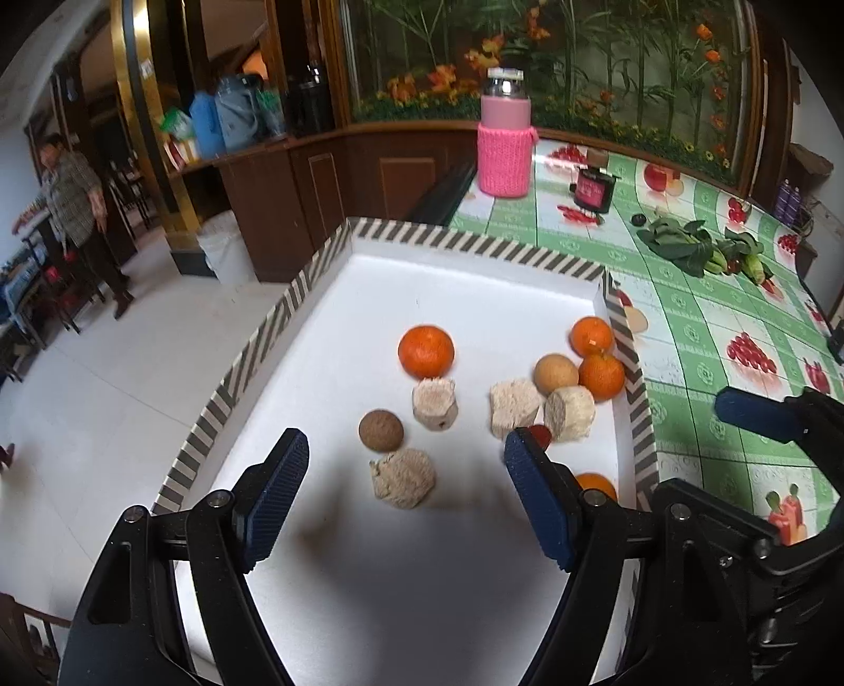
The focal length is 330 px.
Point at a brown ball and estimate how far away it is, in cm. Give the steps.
Pixel: (381, 430)
Edges: (358, 431), (404, 431)
Size in the image = 404 - 358 = 46 px
Actual size ≈ 2.3 cm
Distance from the camera = focal length * actual size / size in the image = 330 * 2.3 / 46 = 16.5 cm
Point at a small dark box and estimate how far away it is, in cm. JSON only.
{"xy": [594, 190], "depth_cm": 35.9}
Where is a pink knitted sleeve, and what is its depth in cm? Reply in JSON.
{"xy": [505, 140], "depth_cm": 34.3}
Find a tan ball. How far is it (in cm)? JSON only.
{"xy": [555, 373], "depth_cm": 17.0}
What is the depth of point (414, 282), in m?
0.26
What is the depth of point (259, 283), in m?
1.63
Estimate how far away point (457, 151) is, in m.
1.07
